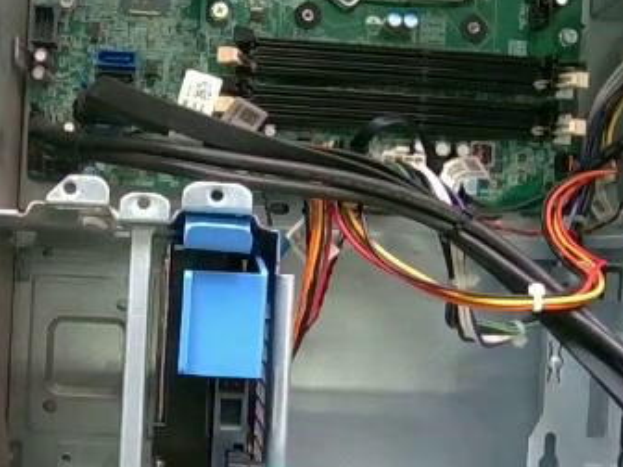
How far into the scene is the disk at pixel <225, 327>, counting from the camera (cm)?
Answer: ~18.0 centimetres.
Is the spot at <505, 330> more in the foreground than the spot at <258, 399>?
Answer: No.
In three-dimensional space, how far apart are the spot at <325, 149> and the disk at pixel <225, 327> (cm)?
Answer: ~10.8 centimetres.
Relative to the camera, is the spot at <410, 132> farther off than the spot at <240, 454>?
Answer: Yes.
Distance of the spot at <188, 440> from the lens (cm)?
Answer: ~18.2 centimetres.
